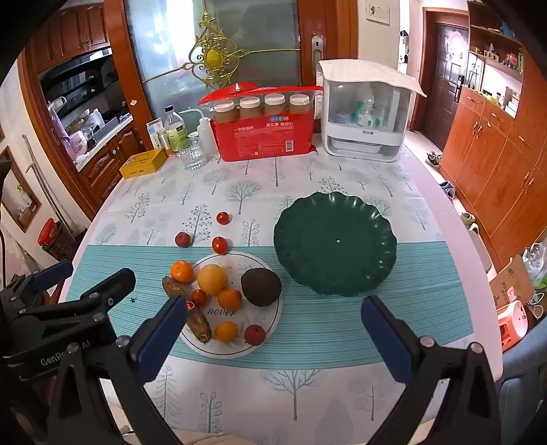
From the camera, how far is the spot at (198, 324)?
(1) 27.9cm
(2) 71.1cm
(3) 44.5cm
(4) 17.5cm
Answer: 1
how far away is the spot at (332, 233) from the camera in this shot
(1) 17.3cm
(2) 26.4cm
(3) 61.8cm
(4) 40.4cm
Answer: 4
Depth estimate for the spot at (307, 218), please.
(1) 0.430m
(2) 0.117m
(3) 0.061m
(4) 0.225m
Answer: 1
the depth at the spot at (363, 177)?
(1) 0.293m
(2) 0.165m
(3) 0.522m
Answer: 3
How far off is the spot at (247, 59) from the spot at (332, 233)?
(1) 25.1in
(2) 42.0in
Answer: 1
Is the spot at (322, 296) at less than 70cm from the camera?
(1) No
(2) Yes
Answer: 2
